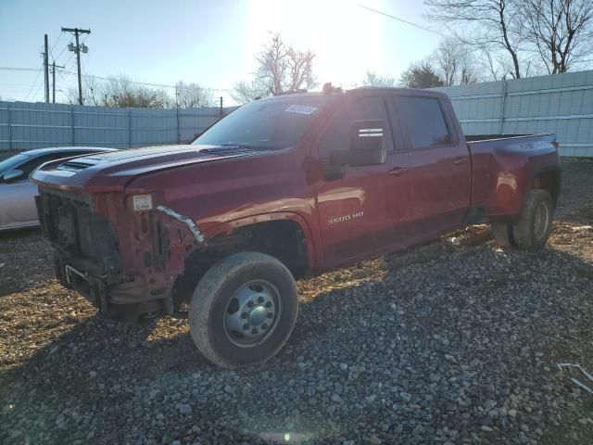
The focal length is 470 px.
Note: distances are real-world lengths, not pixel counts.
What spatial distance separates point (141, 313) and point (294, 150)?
1589 mm

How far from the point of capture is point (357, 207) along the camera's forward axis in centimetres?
388

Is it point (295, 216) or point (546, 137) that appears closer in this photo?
point (295, 216)

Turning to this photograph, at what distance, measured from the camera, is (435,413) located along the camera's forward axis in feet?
8.77

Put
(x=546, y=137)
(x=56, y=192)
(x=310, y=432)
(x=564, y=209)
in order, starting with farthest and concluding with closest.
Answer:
(x=564, y=209), (x=546, y=137), (x=56, y=192), (x=310, y=432)

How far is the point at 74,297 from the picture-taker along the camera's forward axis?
4703 millimetres

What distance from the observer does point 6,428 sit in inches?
104

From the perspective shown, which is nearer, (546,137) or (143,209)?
(143,209)

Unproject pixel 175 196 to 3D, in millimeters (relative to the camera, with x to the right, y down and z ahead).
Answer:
(-748, -163, 2879)

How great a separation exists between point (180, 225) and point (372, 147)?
59.7 inches

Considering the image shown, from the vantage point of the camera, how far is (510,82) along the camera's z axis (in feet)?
53.9

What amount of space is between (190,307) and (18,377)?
132cm

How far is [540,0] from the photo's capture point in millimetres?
24109

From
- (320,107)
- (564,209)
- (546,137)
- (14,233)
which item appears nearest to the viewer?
(320,107)

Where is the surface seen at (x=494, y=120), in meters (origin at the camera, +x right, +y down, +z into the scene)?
(7.20, -3.73, 16.94)

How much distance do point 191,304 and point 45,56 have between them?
47156 mm

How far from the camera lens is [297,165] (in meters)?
3.50

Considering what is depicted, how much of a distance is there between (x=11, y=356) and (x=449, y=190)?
13.7 feet

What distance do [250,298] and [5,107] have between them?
23.4 metres

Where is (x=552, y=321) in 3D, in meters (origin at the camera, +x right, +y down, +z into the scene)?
(2.13, 0.82, 3.86)

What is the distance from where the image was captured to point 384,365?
3.20 metres

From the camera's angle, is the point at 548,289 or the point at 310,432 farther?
the point at 548,289

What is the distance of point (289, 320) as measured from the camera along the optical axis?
11.2ft
